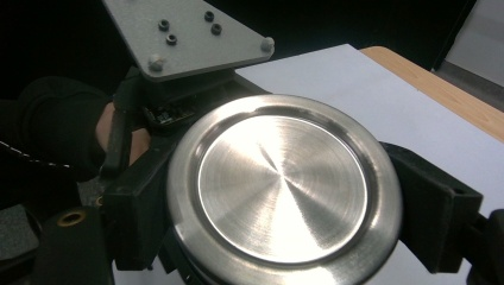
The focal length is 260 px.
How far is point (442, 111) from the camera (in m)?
0.398
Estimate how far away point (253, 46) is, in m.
0.111
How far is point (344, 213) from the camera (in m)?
0.069
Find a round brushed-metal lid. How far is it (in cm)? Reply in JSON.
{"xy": [284, 195], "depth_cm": 7.1}
